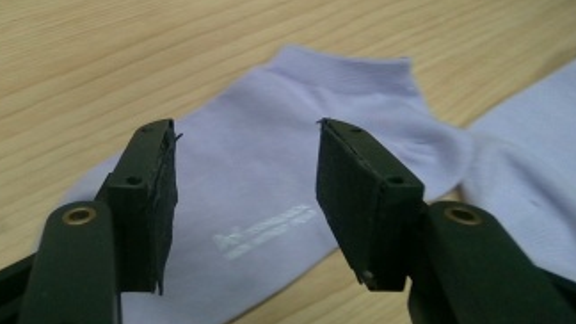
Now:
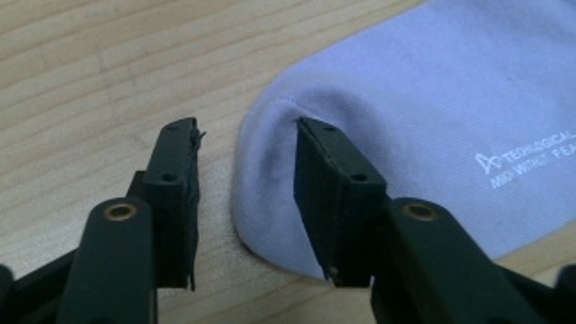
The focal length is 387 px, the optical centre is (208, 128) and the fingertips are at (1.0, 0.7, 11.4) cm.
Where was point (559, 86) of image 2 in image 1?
[299, 165]
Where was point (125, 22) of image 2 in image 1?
out of view
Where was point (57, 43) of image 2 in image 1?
out of view
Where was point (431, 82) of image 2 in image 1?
[203, 171]
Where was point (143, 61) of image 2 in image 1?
out of view
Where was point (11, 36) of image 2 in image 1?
out of view
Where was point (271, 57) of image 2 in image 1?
[77, 162]
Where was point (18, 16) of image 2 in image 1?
out of view
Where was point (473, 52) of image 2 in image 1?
[238, 143]
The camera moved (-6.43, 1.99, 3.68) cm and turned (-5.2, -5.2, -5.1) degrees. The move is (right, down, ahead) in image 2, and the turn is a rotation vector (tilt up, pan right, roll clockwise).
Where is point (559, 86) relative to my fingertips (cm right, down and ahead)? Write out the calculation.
Same point in image 1: (299, 165)
Lens distortion: small
With the camera's turn undone = (299, 165) rotated by (5.2, 5.2, 5.1) degrees = (334, 140)
Disparity in x = 334 - 559 = -225 px
Pixels from centre = 334 - 208 = 126 px
Depth = (focal length × move right - pixels from centre × move ahead) / disparity = (387 × (-6.43) - 126 × 3.68) / (-225) = (-2488.41 - 463.68) / (-225) = -2952.09 / (-225) = 13.1 cm
Right of the camera = (x - centre x) × depth / focal length = (559 - 208) × 13.1 / 387 = 11.9 cm
Down from the camera = (y - centre y) × depth / focal length = (86 - 128) × 13.1 / 387 = -1.4 cm
From the fingertips = (right, down, depth) - fingertips = (11.9, -1.4, 13.1) - (1.0, 0.7, 11.4) = (10.9, -2.1, 1.7) cm
Between the fingers? no
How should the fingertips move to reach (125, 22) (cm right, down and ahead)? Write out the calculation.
Same point in image 1: out of view, so can't triangulate
Depth by eye ≈ 14.3 cm
Right of the camera = (x - centre x) × depth / focal length = (125 - 208) × 14.3 / 387 = -3.1 cm
Down from the camera = (y - centre y) × depth / focal length = (22 - 128) × 14.3 / 387 = -3.9 cm
From the fingertips = (right, down, depth) - fingertips = (-3.1, -3.9, 14.3) - (1.0, 0.7, 11.4) = (-4.1, -4.6, 2.9) cm
Between the fingers? no
